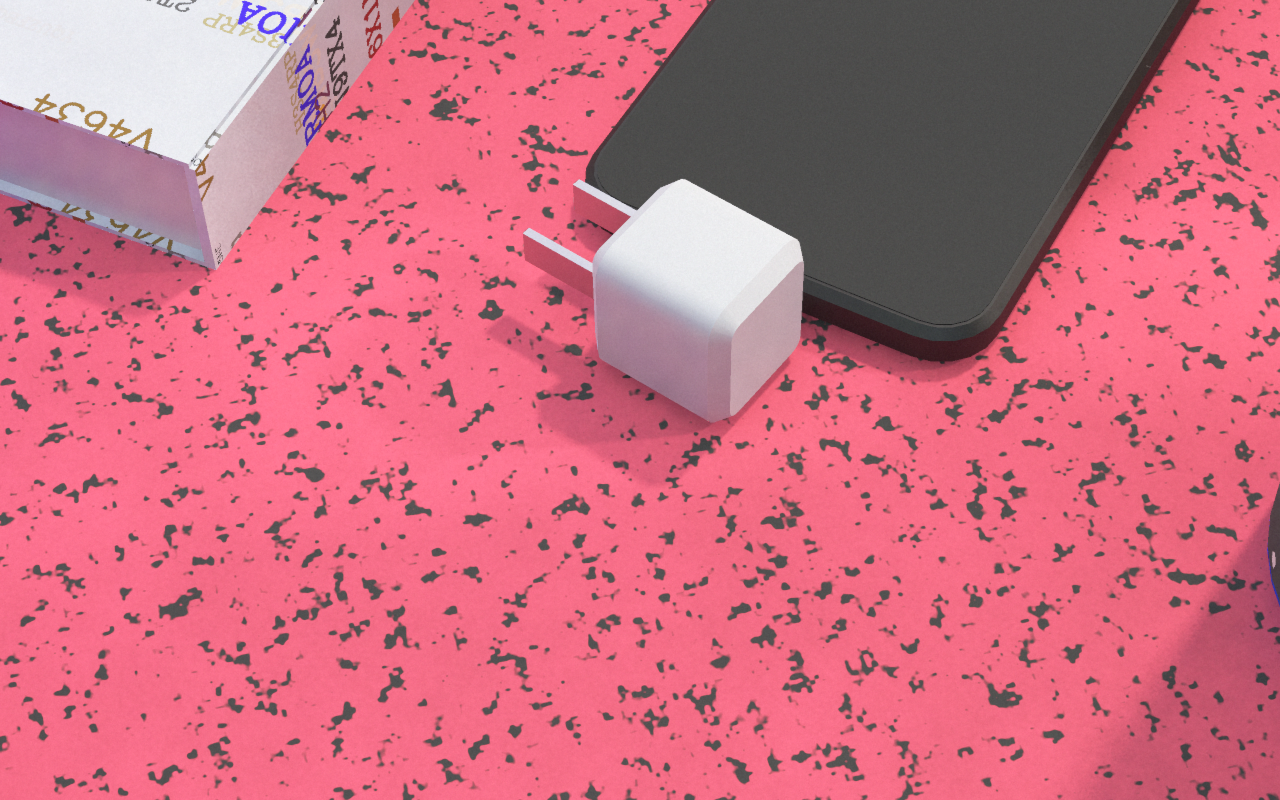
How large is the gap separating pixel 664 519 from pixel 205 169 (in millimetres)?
91

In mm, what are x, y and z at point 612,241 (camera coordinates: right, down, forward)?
(-4, -24, 398)

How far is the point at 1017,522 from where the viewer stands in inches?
15.58

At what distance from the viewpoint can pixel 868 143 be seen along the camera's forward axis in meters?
0.433

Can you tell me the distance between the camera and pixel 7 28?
42.9 cm

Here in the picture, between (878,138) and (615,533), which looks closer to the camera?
(615,533)

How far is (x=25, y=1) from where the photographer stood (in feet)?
1.420

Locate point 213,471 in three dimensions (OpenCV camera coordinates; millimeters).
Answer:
(-65, 11, 404)

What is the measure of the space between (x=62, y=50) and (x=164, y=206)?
3.0 centimetres

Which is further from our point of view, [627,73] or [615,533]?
[627,73]

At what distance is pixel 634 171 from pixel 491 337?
37 millimetres

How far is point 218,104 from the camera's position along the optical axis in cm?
41.8

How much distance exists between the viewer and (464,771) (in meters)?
0.371

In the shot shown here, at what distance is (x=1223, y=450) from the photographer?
1.324 ft

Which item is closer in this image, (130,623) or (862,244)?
(130,623)

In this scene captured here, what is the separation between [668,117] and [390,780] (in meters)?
0.126

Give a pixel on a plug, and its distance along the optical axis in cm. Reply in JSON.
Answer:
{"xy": [685, 293], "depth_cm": 39.1}

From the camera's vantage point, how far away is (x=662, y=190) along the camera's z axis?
1.328 ft
